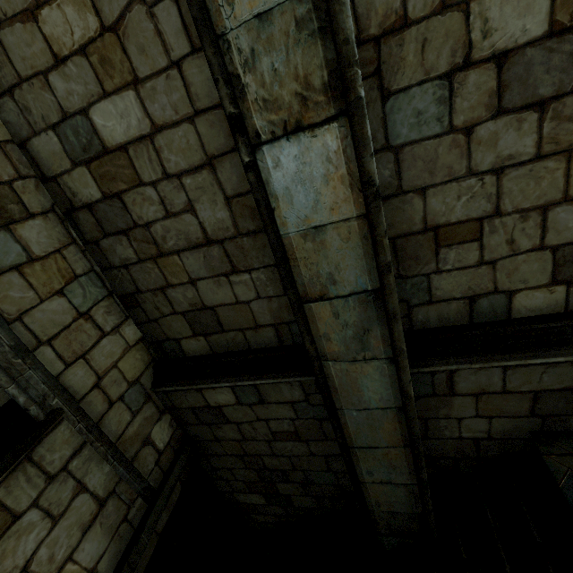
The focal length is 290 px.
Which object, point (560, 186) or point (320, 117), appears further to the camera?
point (560, 186)

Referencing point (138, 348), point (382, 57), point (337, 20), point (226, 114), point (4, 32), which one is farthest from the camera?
point (138, 348)

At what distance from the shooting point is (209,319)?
3.51 metres

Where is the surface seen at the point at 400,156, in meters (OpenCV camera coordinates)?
(0.90, -1.03, 2.27)

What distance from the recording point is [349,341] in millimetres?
2264

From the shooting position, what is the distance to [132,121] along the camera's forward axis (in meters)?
2.53

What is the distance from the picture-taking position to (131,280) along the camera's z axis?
11.3ft

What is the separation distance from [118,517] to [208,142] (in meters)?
4.05

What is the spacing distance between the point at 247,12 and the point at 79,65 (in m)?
1.86

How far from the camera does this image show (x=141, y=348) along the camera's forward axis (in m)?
3.87

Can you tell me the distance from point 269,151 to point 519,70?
1758mm

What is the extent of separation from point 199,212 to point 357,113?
71.8 inches

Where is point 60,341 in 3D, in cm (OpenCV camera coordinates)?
(-231, 56, 293)

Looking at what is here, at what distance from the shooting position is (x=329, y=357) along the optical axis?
2.38 metres

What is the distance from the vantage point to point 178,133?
251cm

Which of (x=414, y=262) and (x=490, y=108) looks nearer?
(x=490, y=108)

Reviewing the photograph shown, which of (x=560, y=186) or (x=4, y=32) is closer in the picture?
(x=560, y=186)

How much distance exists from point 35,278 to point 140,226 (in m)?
1.09

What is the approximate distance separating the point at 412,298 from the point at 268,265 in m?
1.49

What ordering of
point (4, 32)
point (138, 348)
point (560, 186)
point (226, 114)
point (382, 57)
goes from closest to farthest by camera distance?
point (226, 114)
point (382, 57)
point (560, 186)
point (4, 32)
point (138, 348)

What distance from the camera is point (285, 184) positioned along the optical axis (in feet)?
5.93

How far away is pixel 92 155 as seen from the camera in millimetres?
2760

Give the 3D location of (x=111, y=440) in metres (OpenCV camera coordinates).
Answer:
(-1.99, 1.74, 3.25)
